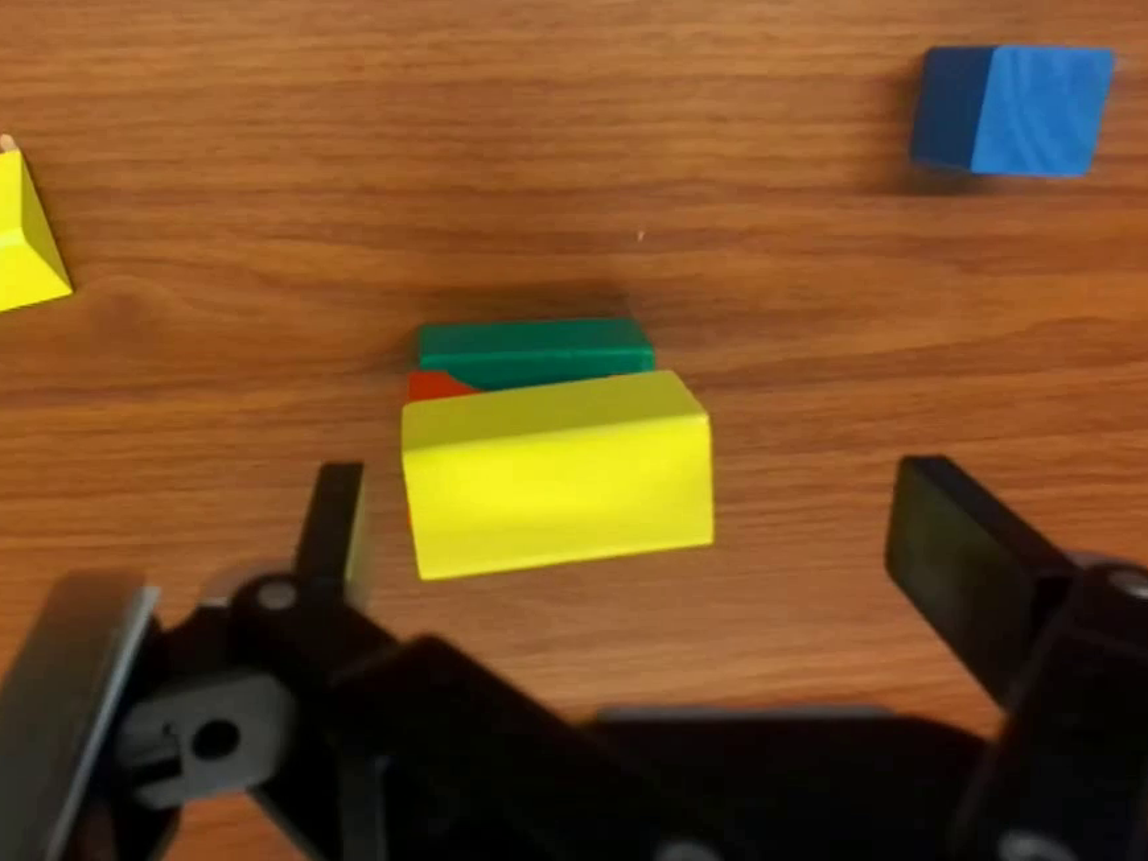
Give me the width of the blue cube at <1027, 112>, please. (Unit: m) The blue cube at <1027, 112>: about 0.030 metres.
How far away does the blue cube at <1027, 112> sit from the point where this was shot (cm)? The depth is 22.7 centimetres.
